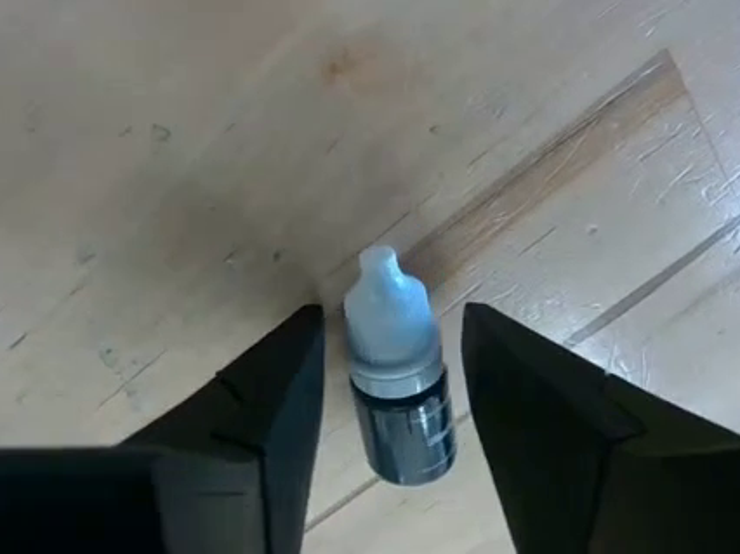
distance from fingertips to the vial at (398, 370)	1.1 cm
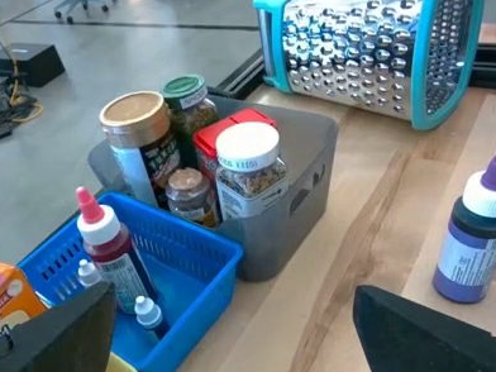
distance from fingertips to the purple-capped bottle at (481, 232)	19.8 cm
